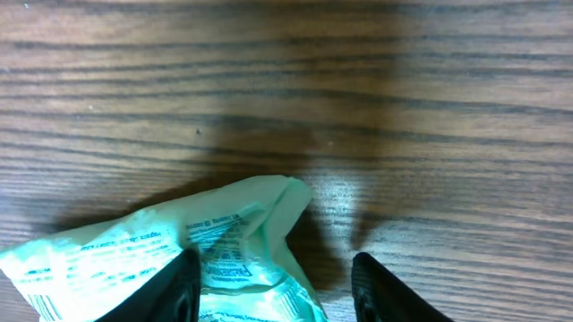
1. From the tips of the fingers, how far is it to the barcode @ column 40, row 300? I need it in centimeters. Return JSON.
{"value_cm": 9.3}
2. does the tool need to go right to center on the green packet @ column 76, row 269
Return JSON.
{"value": false}
